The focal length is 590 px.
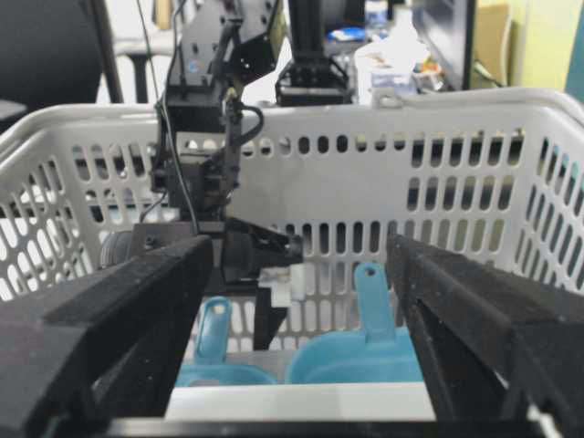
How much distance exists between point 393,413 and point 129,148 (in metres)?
0.319

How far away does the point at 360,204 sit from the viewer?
479mm

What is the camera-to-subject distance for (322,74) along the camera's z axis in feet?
2.269

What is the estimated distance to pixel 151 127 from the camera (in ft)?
1.444

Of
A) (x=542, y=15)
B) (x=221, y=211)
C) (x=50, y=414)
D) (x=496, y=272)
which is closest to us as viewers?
(x=50, y=414)

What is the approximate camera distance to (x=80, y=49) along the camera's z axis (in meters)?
1.336

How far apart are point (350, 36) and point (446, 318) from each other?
4.200ft

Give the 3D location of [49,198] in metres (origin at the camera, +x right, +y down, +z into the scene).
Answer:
(-0.180, -0.022, 0.448)

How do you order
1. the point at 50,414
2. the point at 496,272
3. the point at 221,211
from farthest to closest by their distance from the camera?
the point at 221,211 > the point at 496,272 > the point at 50,414

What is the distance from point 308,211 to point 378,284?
85 millimetres

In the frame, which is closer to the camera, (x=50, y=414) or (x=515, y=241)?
(x=50, y=414)

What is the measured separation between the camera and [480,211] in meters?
0.480

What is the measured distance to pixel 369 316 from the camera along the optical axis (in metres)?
0.427

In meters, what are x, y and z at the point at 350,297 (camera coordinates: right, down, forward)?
(0.054, 0.060, 0.511)

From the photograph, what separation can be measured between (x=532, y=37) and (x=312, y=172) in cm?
151.3

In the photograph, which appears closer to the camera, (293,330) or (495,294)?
(495,294)

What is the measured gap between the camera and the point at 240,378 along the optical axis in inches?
16.47

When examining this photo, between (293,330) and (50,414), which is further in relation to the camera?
(293,330)

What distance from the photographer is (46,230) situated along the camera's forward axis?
430 mm

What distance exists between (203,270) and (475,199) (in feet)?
1.210

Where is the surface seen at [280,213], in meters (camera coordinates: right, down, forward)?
(-0.006, -0.011, 0.482)

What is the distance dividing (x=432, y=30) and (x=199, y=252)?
1076mm

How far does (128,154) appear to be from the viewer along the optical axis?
0.456 meters
